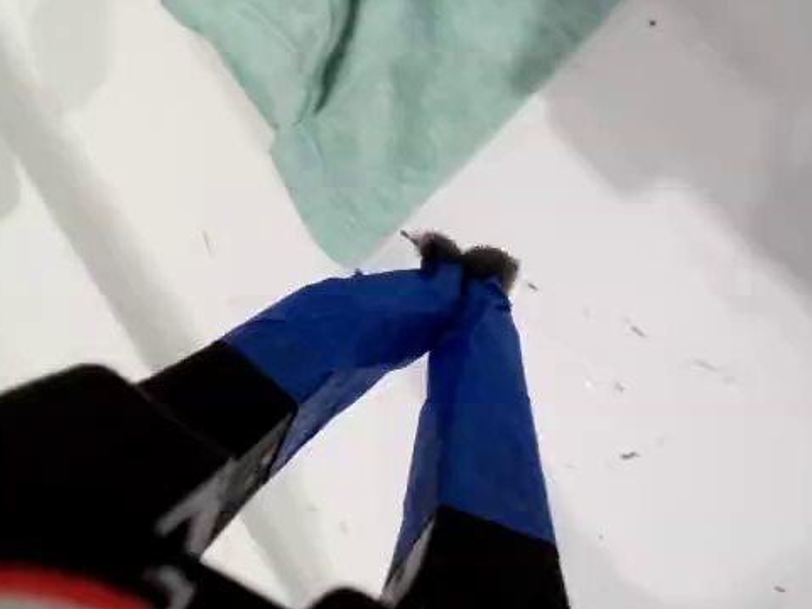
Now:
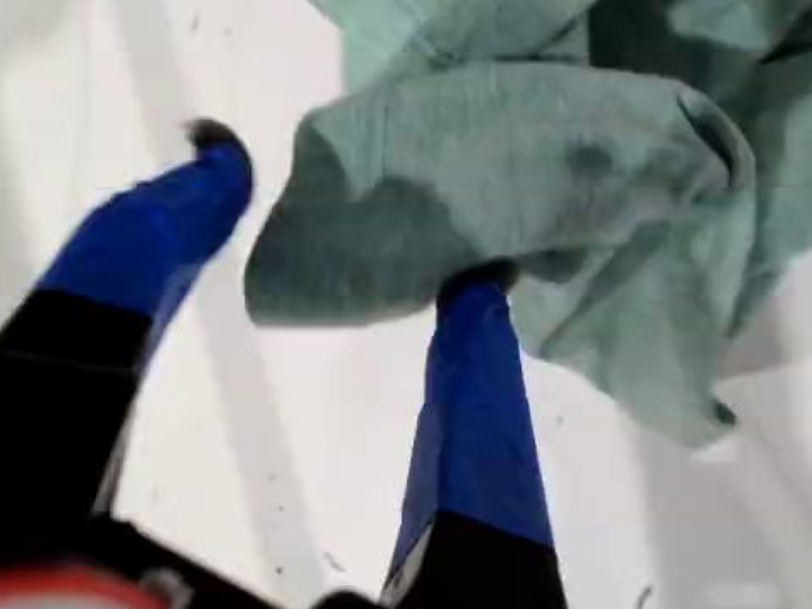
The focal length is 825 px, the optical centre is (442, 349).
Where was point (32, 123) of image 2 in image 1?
out of view
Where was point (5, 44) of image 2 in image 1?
out of view
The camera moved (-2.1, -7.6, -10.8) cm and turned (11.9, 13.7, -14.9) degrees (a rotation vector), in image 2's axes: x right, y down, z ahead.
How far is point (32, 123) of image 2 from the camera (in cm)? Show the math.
Same point in image 1: out of view, so can't triangulate
Estimated depth ~ 39.1 cm
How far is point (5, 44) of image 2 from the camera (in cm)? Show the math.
Same point in image 1: out of view, so can't triangulate
Estimated depth ~ 39.2 cm
